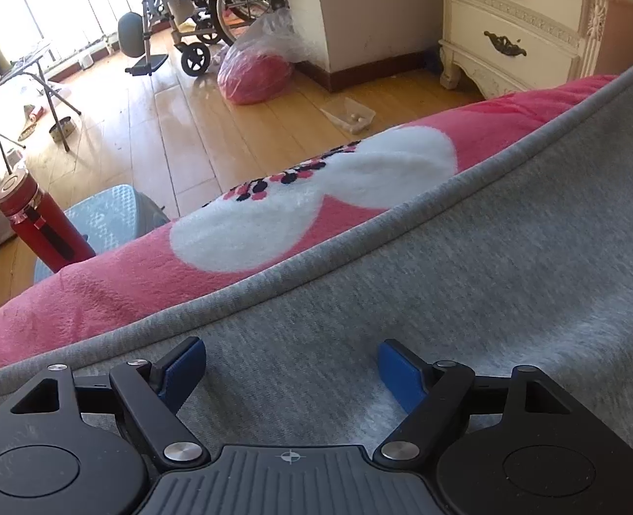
Question: How far off is the spot at pixel 415,456 from whoever took this picture, in cm? Just the number.
Answer: 6.1

Question: Depth to the spot at pixel 122,138, please. Use cm. Just the number.
Answer: 124.3

Question: For the spot at pixel 581,165 and the spot at pixel 150,340, which is farther from the camera?
Answer: spot at pixel 581,165

Question: please estimate depth for the spot at pixel 182,225
Use cm. Just the number.
Answer: 22.5

Question: Tell me the distance from the viewpoint to the spot at pixel 52,239. Use cm. Just the number.
Answer: 42.2

Question: What's the distance to the spot at pixel 445,159 from the camera position, in cm? Just the number.
Answer: 22.2

